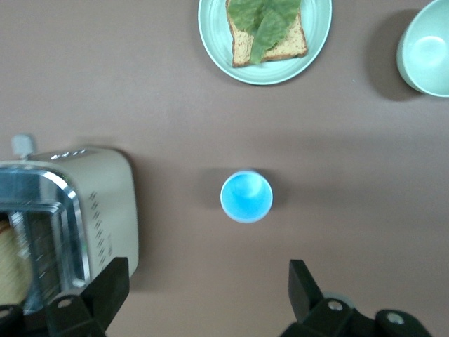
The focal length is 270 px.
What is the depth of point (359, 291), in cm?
51.1
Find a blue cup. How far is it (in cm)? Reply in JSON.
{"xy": [247, 193], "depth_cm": 48.3}
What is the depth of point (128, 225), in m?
0.46
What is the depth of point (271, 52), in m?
0.41
